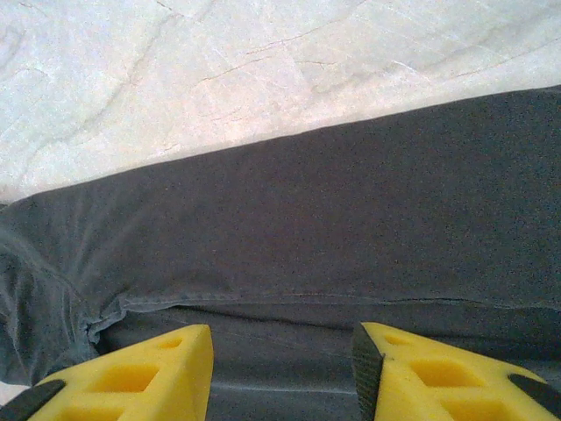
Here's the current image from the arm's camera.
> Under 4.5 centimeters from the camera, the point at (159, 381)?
No
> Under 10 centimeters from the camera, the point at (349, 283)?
No
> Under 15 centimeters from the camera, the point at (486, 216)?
No
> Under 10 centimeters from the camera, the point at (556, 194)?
No
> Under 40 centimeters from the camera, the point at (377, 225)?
Yes
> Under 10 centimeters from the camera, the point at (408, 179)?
No
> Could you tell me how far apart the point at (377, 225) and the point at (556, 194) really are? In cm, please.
9.4 centimeters
